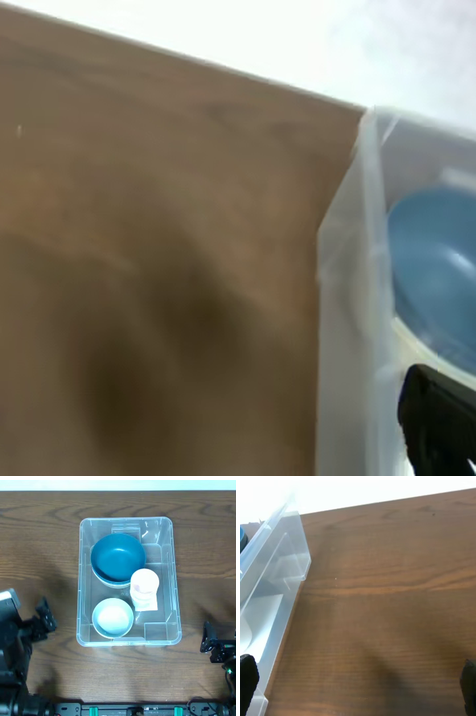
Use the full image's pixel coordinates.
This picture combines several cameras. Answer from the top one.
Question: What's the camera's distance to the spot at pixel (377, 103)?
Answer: 61.1 centimeters

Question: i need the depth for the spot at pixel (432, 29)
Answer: 52.7 centimeters

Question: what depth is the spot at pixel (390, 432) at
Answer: 22.3 centimeters

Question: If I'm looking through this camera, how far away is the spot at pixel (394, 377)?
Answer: 23.5 centimeters

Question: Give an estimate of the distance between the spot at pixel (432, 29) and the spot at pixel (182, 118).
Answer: 30.8 centimeters

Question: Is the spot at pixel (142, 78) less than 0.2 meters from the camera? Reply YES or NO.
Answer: NO

